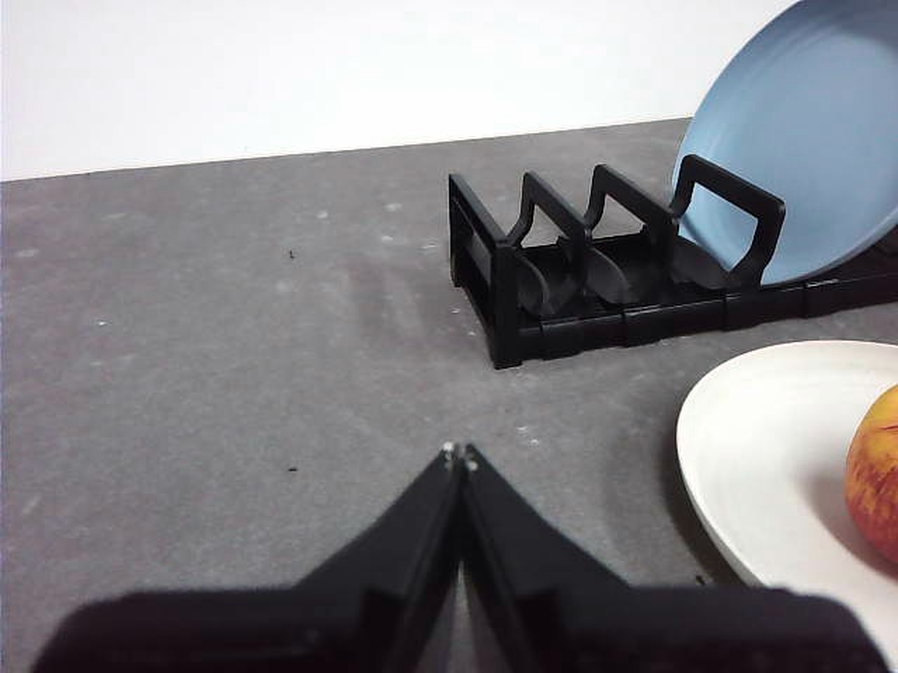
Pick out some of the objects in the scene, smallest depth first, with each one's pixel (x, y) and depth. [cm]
1. white plate: [764, 438]; 30.5 cm
2. black dish rack: [546, 288]; 39.1 cm
3. light blue plate: [806, 112]; 42.3 cm

